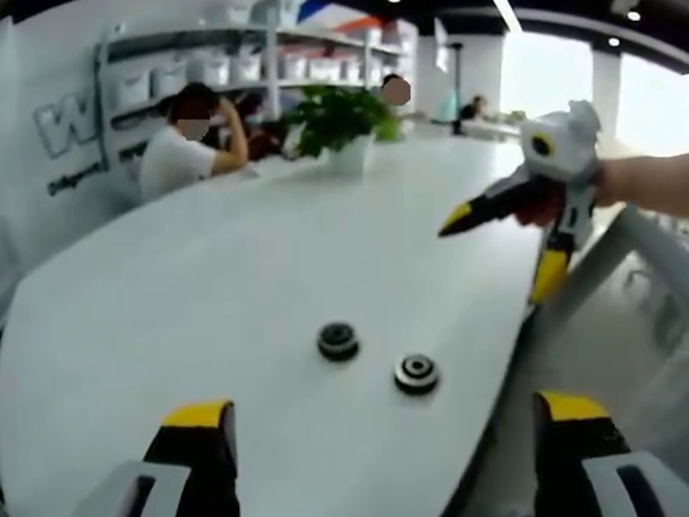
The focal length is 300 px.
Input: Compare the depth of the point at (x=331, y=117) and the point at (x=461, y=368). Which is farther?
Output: point at (x=331, y=117)
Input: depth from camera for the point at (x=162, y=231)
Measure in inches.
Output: 26.3
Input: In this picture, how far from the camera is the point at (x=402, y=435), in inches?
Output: 8.4
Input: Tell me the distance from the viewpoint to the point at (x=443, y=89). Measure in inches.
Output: 170.1
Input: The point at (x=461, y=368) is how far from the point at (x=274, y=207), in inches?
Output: 23.1
